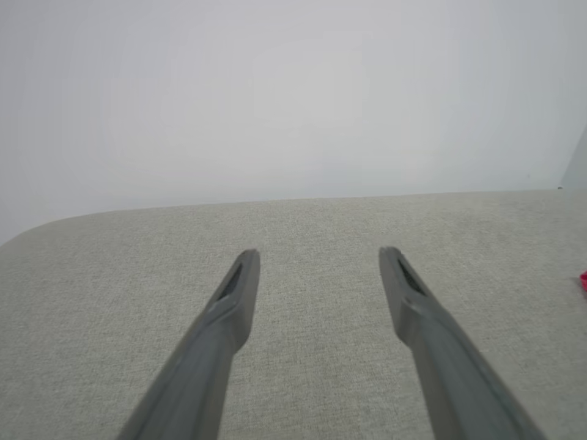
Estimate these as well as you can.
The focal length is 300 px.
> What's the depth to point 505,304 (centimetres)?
23.7
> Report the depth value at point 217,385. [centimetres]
7.0
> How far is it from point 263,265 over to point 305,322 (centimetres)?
7.9
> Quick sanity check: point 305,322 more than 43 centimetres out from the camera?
nope
